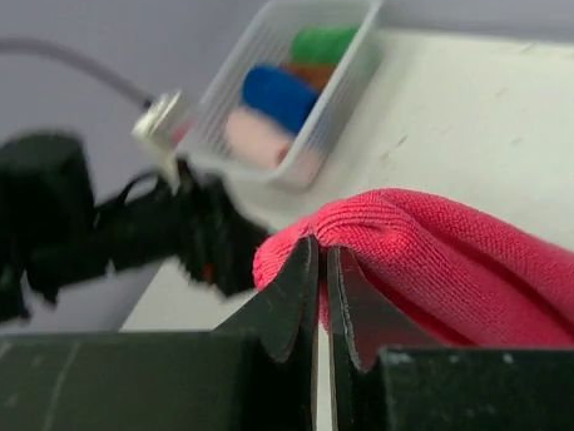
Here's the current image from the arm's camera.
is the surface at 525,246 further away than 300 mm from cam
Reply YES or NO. NO.
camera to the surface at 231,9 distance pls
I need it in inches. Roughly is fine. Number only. 35
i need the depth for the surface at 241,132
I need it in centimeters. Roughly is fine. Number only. 80
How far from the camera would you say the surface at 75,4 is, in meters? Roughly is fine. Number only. 0.70
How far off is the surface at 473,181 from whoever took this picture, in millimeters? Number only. 621
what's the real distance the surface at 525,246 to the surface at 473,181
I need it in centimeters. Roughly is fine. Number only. 51
